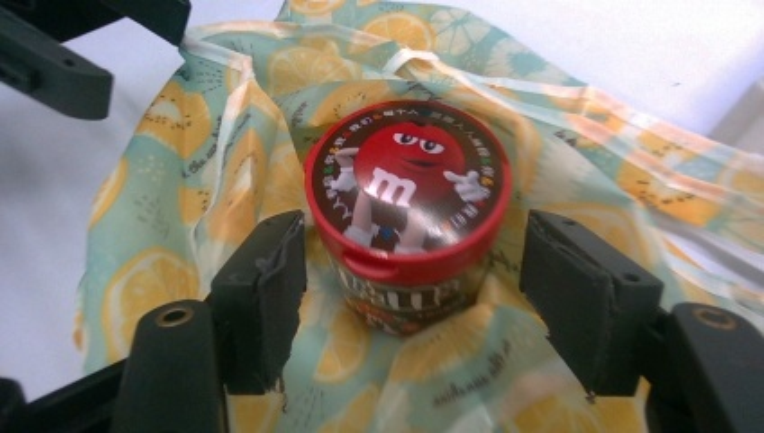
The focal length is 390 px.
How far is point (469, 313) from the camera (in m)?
0.134
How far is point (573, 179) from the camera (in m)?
0.114
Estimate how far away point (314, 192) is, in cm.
12.0
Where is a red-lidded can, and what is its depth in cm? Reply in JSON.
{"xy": [409, 177], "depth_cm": 11.7}
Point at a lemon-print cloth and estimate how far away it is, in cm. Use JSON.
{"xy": [271, 78], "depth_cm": 19.9}
